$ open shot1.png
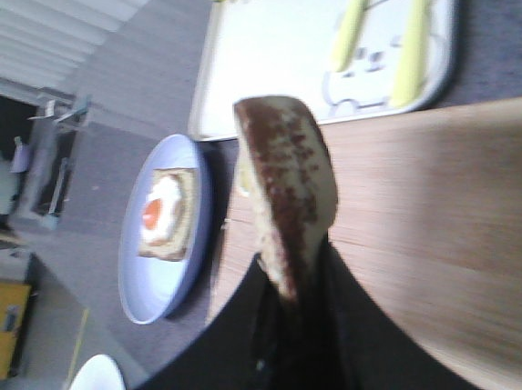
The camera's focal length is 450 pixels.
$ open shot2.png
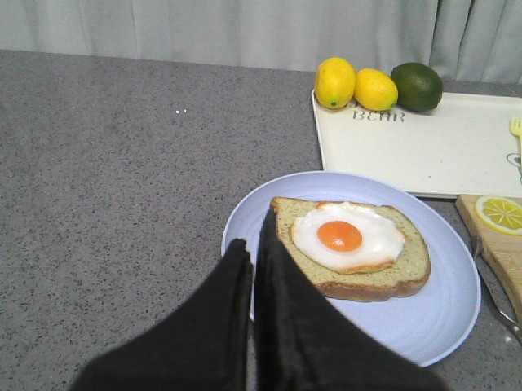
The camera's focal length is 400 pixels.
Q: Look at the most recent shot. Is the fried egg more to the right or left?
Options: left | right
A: right
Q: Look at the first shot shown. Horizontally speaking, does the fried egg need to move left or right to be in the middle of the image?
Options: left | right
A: right
